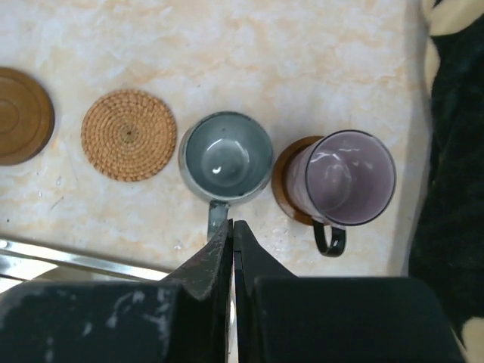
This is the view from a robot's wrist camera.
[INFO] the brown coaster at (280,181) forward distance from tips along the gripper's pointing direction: 14.8 cm
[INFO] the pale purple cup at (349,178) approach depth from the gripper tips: 14.9 cm
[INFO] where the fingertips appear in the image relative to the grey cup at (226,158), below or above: Below
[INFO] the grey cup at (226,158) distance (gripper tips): 20.3 cm
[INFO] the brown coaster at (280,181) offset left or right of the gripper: Right by 5.0 cm
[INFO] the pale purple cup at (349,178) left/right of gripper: Right
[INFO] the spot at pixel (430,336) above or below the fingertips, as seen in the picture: Below
